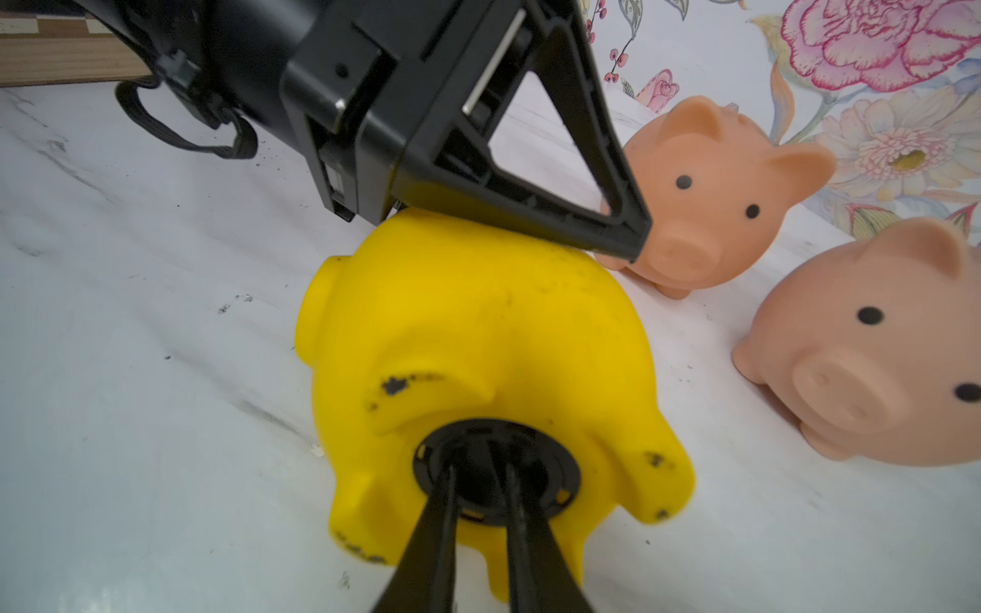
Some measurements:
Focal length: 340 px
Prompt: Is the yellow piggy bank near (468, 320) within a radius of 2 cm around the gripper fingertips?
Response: No.

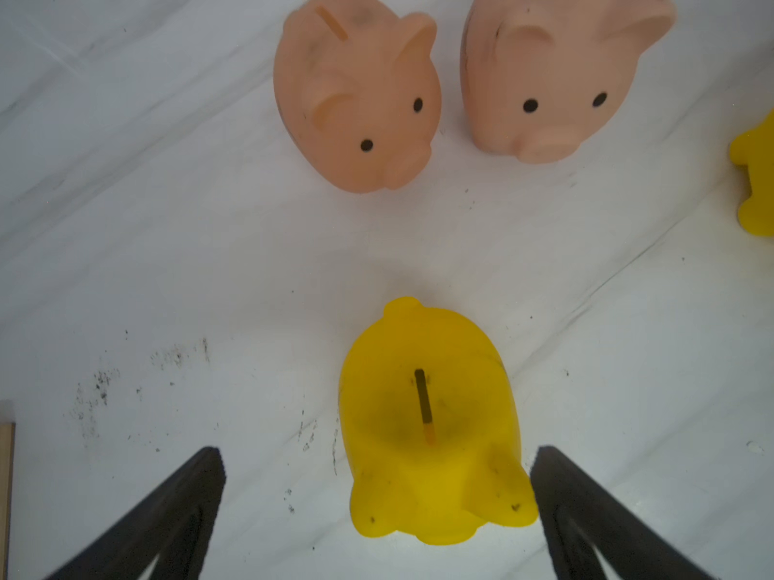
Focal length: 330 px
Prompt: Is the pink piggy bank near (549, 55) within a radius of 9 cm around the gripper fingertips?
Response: No.

